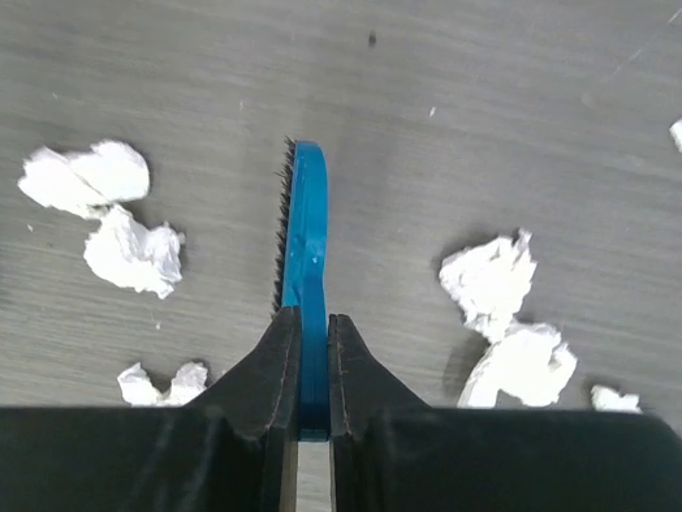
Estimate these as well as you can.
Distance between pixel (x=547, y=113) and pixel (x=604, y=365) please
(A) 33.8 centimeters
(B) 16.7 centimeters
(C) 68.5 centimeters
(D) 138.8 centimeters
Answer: B
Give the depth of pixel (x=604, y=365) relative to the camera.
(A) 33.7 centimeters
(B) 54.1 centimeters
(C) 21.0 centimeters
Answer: A
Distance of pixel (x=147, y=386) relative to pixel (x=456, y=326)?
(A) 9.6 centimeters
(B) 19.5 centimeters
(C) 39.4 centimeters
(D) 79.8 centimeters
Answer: B
